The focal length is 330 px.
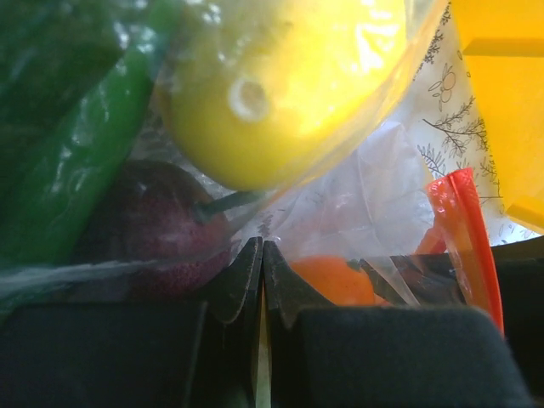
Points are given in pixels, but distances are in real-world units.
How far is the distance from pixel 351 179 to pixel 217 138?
99 millimetres

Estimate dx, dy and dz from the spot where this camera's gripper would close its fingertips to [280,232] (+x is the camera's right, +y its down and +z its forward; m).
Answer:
(0.009, -0.005, 0.022)

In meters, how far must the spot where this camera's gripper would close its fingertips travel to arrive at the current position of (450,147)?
0.145

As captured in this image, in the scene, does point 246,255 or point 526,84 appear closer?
point 246,255

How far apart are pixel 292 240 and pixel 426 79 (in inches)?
4.45

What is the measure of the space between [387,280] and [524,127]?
0.115 metres

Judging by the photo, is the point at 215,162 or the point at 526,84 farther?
the point at 526,84

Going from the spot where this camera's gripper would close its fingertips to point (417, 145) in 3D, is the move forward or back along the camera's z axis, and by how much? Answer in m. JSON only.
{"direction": "forward", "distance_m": 0.047}

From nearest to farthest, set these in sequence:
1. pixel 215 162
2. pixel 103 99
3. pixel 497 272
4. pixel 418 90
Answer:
pixel 103 99, pixel 215 162, pixel 497 272, pixel 418 90

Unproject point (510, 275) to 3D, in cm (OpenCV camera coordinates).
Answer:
(10.5, 2.9, 14.1)

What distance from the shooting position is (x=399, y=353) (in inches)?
1.20

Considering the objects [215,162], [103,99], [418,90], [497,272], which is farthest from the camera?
[418,90]

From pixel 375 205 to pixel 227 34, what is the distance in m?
0.138

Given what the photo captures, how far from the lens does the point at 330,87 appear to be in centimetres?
9.6

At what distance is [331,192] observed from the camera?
0.177 m

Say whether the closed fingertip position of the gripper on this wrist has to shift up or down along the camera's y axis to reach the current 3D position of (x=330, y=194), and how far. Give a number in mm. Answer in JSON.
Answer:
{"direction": "up", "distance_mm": 25}

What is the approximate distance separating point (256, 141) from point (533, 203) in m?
0.232

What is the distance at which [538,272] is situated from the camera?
0.449 feet

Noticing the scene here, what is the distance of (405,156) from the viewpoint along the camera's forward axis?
19.2cm

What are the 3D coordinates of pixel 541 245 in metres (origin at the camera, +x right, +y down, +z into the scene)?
(0.120, 0.017, 0.143)

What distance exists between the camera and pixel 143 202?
0.407 feet

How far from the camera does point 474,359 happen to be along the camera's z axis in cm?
3.0

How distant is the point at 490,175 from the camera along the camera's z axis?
0.808ft

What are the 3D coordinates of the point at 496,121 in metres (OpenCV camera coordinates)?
(0.141, -0.052, 0.200)

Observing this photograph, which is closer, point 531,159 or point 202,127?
point 202,127

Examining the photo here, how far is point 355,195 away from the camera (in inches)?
7.29

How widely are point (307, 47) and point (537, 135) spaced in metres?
0.163
